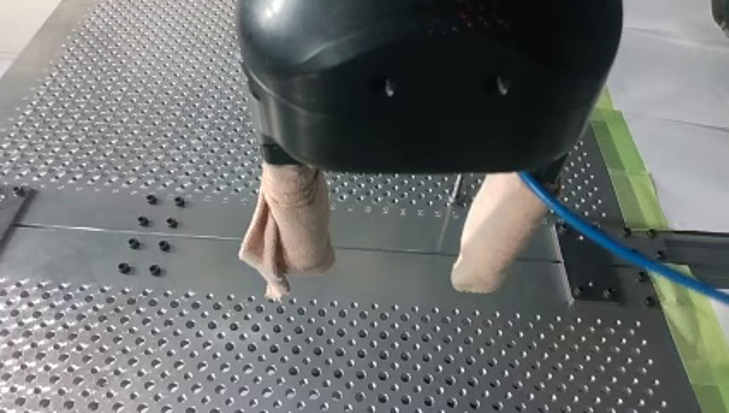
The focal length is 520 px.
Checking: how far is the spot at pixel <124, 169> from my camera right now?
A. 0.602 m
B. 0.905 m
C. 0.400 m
A. 0.602 m
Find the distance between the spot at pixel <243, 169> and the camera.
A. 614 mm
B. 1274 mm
A. 614 mm
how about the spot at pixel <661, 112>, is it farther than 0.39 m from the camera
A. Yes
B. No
A. Yes
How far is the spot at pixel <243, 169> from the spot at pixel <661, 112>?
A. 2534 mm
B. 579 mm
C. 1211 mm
B. 579 mm
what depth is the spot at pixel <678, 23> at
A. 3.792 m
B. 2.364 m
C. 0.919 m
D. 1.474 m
C. 0.919 m
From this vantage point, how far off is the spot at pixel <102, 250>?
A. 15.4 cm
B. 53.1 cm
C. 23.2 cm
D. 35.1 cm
B. 53.1 cm
